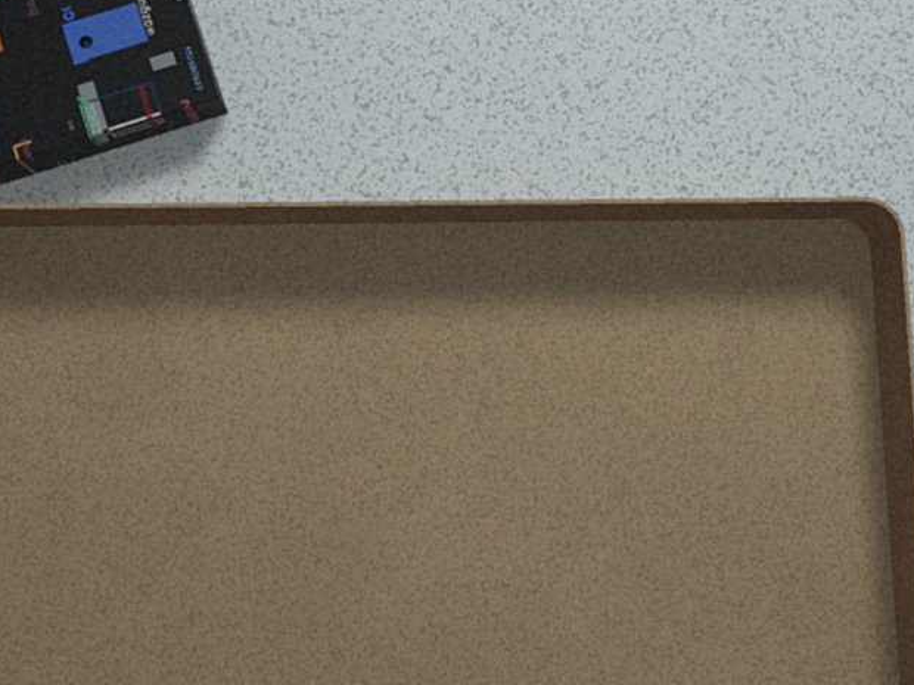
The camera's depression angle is 83 deg.
